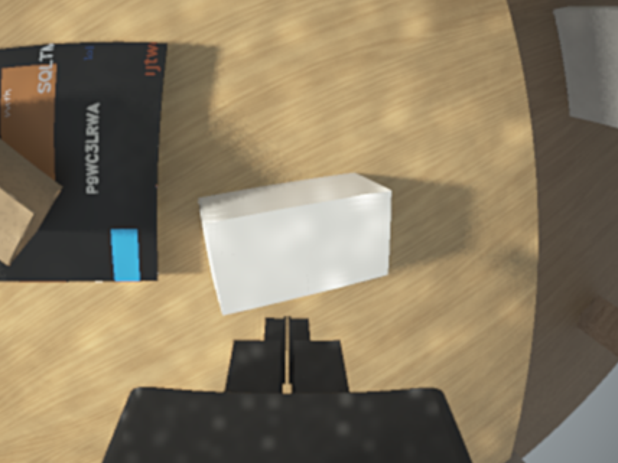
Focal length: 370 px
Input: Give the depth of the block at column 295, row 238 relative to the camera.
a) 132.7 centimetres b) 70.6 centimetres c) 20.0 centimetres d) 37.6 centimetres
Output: c) 20.0 centimetres
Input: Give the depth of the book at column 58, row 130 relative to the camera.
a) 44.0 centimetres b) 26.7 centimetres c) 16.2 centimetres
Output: c) 16.2 centimetres
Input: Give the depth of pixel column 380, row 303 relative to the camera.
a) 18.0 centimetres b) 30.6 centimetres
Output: b) 30.6 centimetres
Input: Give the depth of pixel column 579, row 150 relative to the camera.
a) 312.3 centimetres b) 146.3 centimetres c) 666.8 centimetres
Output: b) 146.3 centimetres
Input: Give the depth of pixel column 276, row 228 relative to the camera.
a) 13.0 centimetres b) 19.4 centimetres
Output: b) 19.4 centimetres
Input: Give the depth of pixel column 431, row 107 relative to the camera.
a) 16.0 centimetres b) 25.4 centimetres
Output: b) 25.4 centimetres
